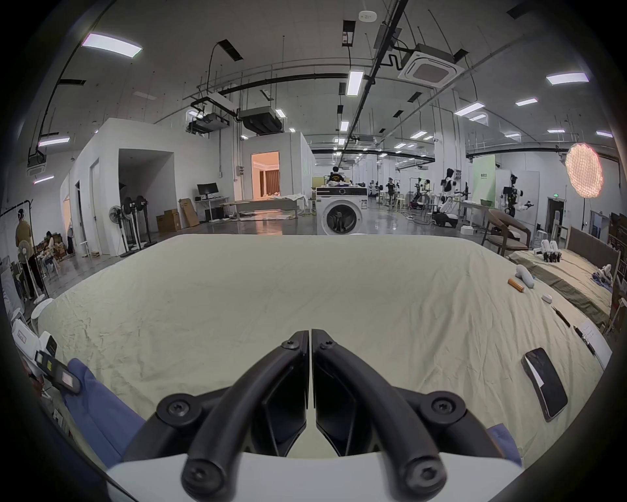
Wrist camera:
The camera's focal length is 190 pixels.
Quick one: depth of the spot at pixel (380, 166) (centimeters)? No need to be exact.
694 centimeters

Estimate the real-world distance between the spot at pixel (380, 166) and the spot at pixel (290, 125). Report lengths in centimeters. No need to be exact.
472 centimeters

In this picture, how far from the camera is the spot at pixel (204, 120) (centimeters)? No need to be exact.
427 centimeters

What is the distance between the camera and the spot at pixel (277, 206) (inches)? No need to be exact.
80 inches

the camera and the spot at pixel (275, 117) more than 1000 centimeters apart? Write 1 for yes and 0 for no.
0

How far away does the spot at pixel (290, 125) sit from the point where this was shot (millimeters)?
7612 millimeters

